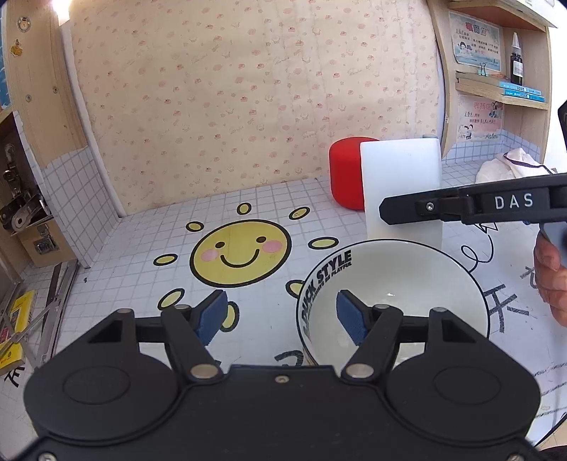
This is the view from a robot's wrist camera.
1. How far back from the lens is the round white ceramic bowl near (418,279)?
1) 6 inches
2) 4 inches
1
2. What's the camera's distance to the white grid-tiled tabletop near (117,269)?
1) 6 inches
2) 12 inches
2
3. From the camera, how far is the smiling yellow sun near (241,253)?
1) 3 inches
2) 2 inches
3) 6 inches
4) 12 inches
4
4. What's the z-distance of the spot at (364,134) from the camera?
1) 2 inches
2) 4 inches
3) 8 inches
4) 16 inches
4
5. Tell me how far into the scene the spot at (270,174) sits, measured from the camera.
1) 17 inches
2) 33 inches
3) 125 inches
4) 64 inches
1
